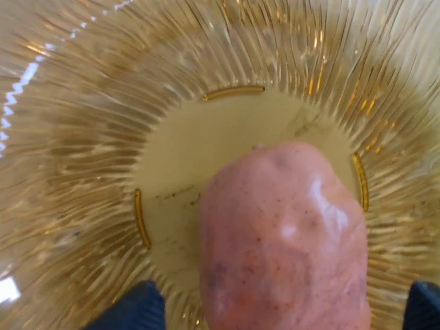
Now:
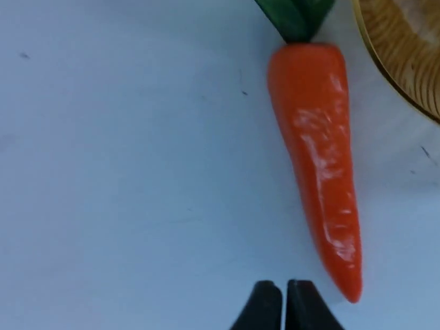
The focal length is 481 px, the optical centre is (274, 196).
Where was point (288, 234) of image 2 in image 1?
out of view
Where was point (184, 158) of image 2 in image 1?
out of view
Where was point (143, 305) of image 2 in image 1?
out of view
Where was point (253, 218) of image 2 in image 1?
out of view
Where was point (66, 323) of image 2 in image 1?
out of view
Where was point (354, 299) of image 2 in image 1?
out of view
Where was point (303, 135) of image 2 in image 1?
out of view
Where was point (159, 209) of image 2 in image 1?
out of view
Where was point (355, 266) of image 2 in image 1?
out of view
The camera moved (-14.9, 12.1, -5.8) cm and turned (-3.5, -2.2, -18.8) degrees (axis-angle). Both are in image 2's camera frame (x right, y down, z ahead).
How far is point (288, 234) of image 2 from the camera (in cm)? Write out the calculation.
Match in image 1: out of view, so can't triangulate
Estimated depth ≈ 26.8 cm
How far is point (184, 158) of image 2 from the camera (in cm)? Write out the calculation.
Match in image 1: out of view, so can't triangulate
Estimated depth ≈ 26.4 cm
